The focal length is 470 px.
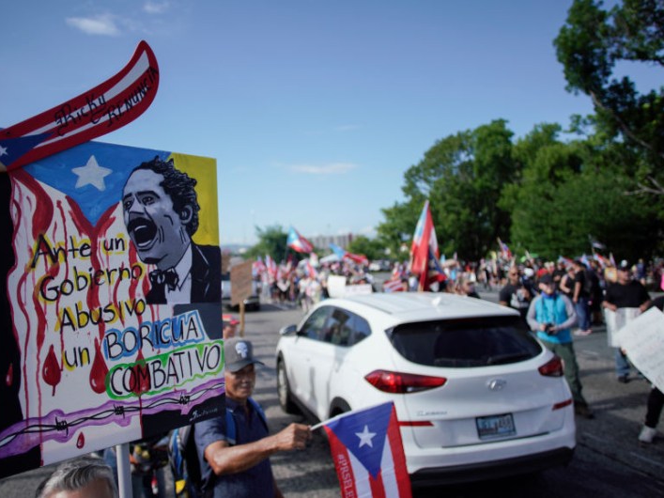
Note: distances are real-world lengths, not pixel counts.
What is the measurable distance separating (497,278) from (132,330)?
1283 inches

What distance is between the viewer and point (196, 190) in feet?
6.68

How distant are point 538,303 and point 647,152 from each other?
44.1 ft

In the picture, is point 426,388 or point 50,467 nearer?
point 426,388

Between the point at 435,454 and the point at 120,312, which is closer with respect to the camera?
the point at 120,312

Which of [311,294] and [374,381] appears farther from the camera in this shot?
[311,294]

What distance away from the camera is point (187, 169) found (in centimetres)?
201

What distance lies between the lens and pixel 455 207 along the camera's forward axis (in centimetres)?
4519

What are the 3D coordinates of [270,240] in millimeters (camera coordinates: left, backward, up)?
(10274, -77198, 1487)

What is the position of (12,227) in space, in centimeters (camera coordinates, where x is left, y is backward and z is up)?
(111, -153, 7)

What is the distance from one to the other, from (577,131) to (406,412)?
70.6 feet

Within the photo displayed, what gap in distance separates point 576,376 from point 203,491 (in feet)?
17.8

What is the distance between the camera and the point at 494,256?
35.5m

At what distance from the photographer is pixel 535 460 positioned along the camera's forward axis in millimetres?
3713

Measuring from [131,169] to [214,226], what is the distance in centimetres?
44

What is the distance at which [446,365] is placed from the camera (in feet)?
12.3

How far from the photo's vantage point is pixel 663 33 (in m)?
14.8

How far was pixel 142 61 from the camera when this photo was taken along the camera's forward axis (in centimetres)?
173

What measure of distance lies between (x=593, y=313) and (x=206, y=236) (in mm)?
14914

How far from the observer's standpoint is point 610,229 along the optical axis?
1188 inches

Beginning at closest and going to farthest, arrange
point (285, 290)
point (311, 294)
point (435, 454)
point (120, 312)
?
point (120, 312) → point (435, 454) → point (311, 294) → point (285, 290)

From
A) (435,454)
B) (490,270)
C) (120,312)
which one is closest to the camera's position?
(120,312)

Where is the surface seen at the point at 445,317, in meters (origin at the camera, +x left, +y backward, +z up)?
(-0.95, -4.00, -0.57)
